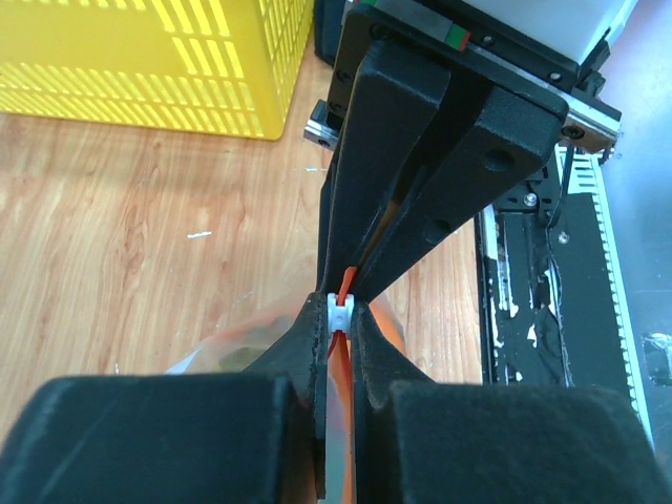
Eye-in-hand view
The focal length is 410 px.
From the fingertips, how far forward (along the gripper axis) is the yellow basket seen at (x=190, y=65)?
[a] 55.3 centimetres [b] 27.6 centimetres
b
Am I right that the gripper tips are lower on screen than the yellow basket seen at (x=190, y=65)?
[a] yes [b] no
a
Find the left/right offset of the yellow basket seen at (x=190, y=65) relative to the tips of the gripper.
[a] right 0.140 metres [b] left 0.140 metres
b
